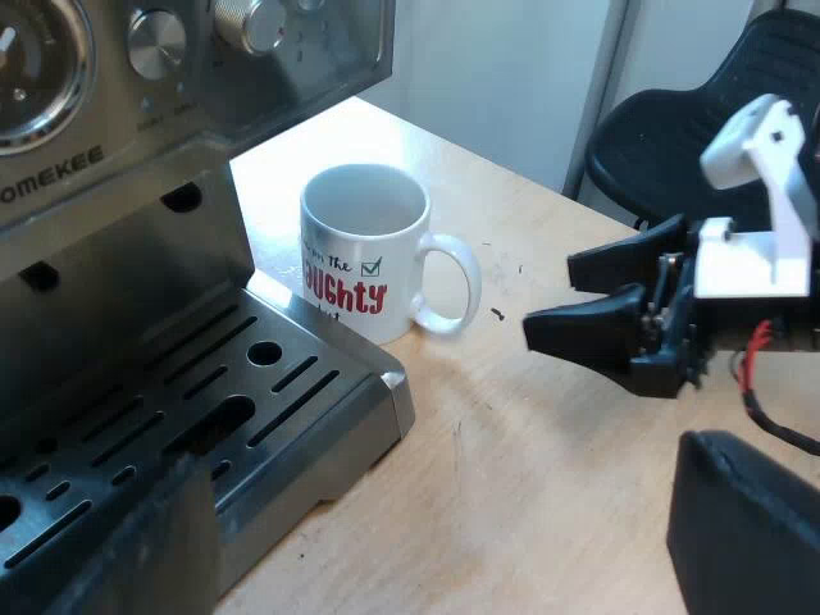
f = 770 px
> Can you tell whether the white mug is broader than 5 cm? Yes or no?
yes
> Give me the range from the camera to the white mug. Give it in cm.
The white mug sits about 45.1 cm away.
